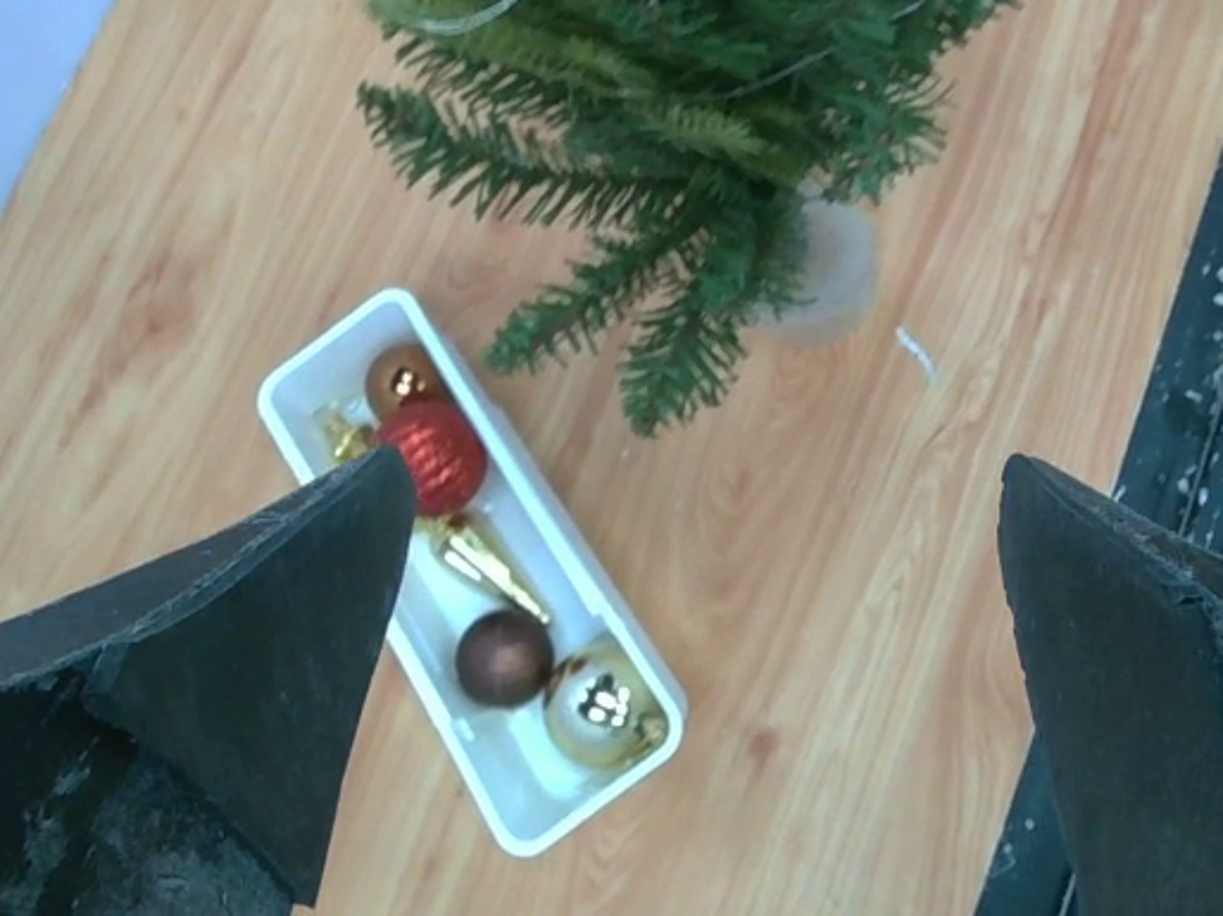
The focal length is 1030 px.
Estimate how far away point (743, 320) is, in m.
0.32
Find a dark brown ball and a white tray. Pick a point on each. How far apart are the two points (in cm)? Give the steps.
Dark brown ball: at (503, 660), depth ≈ 48.6 cm
White tray: at (538, 795), depth ≈ 48.4 cm
Difference across the image ≈ 6.6 cm
Depth difference = 48.6 - 48.4 = 0.2 cm
Distance = √(difference across the image² + depth difference²) = √(6.6² + 0.2²) = 6.6 cm
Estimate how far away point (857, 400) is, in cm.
53.2
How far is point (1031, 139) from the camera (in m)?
0.55
